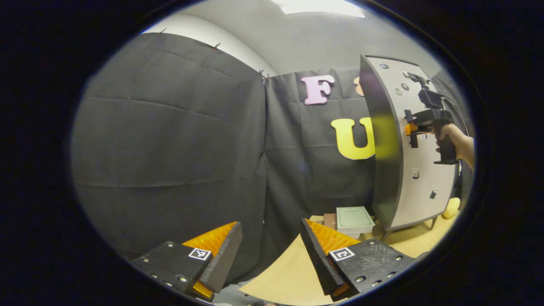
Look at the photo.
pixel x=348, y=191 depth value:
31.8in
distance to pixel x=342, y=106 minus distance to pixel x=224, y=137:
6.0in
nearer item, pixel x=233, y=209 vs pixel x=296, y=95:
pixel x=233, y=209
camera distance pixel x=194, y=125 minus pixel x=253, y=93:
-16.9in
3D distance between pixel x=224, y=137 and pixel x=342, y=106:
35.1in
